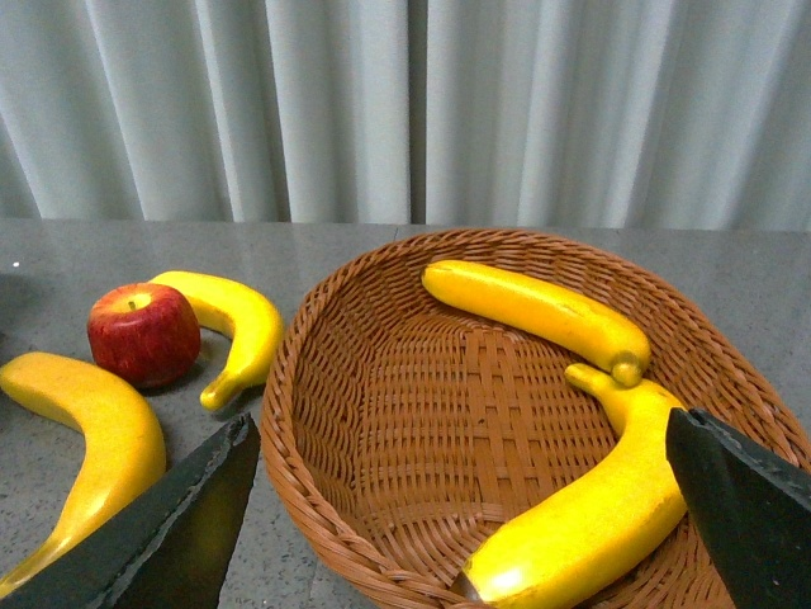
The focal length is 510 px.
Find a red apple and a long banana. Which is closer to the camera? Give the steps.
Red apple: at (142, 324), depth ≈ 33.4 cm
Long banana: at (573, 544), depth ≈ 20.3 cm
Depths: 20.3 < 33.4
Closer to the camera: long banana
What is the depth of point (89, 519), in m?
0.228
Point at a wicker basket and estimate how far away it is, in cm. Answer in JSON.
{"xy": [421, 419], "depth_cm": 31.8}
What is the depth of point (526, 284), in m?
0.380
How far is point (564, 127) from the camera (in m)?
0.596
